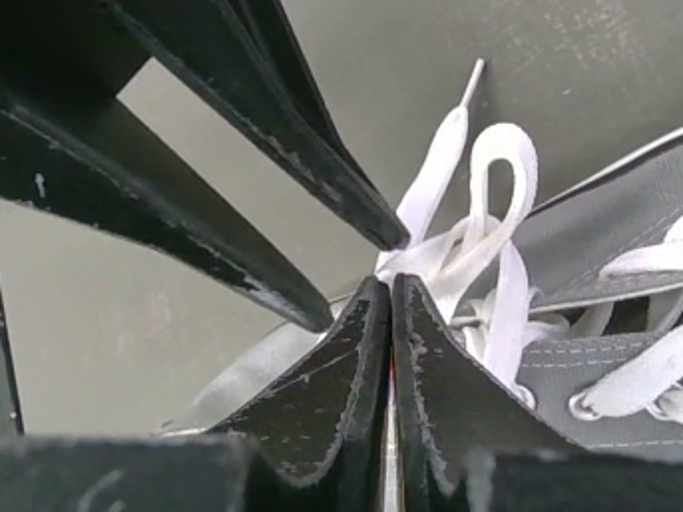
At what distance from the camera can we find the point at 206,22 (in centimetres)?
13.4

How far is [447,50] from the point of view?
0.856 feet

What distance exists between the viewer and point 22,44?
0.486ft

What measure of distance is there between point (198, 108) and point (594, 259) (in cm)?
19.3

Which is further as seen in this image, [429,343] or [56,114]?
[56,114]

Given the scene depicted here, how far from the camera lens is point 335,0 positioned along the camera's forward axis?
291 millimetres

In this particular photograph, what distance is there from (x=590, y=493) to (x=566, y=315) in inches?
6.01

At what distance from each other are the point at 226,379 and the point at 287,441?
168 mm

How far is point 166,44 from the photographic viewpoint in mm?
134

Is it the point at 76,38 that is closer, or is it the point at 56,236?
the point at 76,38

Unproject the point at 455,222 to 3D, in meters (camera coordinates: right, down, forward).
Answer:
(0.037, -0.011, 0.253)

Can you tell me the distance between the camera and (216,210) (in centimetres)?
16.4

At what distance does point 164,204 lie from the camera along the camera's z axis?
15.0cm

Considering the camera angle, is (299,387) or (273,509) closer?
(273,509)

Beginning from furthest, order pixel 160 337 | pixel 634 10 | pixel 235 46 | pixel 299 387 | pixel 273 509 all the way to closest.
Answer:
pixel 160 337 > pixel 634 10 > pixel 235 46 > pixel 299 387 > pixel 273 509

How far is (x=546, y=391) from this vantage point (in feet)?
0.552

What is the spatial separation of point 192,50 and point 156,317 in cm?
20.7

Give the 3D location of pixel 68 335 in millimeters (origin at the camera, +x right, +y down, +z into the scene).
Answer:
(-119, 34, 358)

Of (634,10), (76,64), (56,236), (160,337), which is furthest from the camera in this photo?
(56,236)

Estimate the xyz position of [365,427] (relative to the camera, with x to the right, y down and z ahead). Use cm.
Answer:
(0.3, 1.8, 8.4)

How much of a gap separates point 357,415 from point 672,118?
0.555 ft

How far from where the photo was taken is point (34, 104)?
137 mm

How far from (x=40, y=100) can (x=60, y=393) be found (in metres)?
0.244
